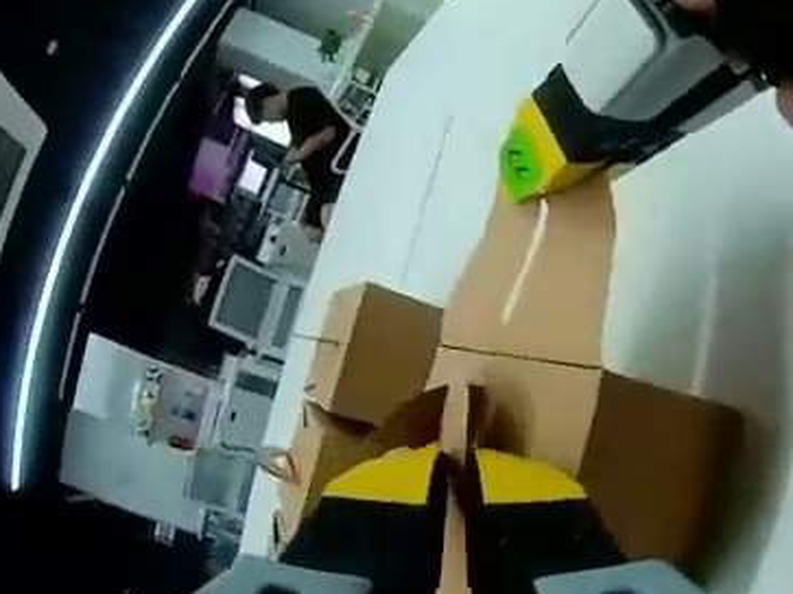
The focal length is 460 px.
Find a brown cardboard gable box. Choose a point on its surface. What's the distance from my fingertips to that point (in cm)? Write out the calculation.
Where the fingertips would meet: pixel (433, 418), depth: about 12.4 cm
Brown cardboard gable box: pixel (376, 343), depth: about 31.7 cm
Forward = object depth - fingertip depth = 31.7 - 12.4 = 19.3 cm
Right of the fingertips: about -4.4 cm
Down from the fingertips: about 2.2 cm
Distance = sqrt(forward^2 + right^2 + down^2) = sqrt(19.3^2 + (-4.4)^2 + 2.2^2) = 19.9 cm
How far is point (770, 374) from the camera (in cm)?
13.3
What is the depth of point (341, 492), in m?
0.09
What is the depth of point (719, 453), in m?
0.13
